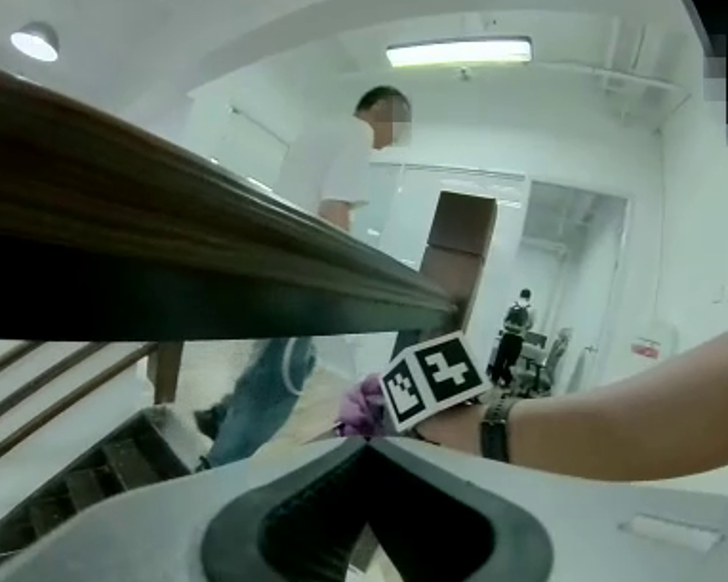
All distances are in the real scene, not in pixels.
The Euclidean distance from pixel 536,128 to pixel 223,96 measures 2.89 m.
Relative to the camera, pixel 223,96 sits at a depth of 2.21 m.
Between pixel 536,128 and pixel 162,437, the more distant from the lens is pixel 536,128.
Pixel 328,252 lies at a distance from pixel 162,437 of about 1.51 m.
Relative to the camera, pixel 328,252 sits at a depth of 0.18 m.
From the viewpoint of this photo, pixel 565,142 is 2.14 m away.
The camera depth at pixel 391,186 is 2.94 m.
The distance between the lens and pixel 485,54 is 1.70 m.
